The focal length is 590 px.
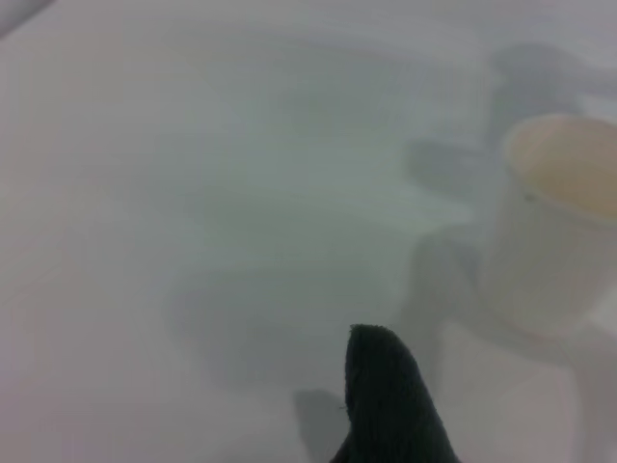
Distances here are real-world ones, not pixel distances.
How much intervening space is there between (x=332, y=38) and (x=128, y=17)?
165 mm

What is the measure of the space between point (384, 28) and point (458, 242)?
0.256 metres

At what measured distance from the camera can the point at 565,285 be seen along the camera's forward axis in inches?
9.67

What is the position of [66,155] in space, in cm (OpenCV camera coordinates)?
(-13.8, -4.6, 34.7)

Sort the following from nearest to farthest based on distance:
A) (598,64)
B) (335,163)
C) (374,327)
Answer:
(374,327)
(335,163)
(598,64)

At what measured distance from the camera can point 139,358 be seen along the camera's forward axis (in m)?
0.252

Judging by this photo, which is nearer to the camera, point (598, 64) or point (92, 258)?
point (92, 258)

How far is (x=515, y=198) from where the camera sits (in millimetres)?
240

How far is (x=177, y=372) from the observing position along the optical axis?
0.248 metres

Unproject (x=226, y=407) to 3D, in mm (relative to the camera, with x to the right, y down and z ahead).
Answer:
(-31, 70, 238)

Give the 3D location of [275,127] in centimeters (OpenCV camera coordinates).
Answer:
(-1.8, -6.9, 38.3)

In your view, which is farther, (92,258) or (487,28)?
(487,28)

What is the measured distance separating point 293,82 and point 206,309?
214 mm

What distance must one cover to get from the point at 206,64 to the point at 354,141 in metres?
0.136

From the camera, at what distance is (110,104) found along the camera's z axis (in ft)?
1.274

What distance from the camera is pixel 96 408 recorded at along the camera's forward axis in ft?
0.768

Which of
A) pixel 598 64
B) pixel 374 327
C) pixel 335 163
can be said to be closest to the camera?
pixel 374 327

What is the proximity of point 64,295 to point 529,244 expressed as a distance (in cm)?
20.7

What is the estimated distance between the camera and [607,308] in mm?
292

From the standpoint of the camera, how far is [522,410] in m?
0.246

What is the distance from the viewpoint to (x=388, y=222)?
1.068 ft

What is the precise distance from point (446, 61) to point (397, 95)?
0.072 metres

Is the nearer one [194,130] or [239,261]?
[239,261]
